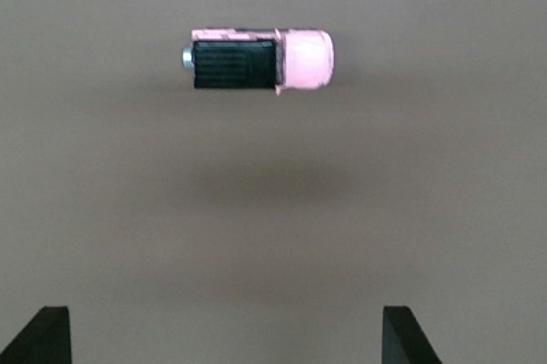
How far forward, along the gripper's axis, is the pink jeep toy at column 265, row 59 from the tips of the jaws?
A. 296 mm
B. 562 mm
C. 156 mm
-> A. 296 mm
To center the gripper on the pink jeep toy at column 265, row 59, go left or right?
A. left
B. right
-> B. right
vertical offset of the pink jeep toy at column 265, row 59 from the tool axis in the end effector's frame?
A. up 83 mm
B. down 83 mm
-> A. up 83 mm
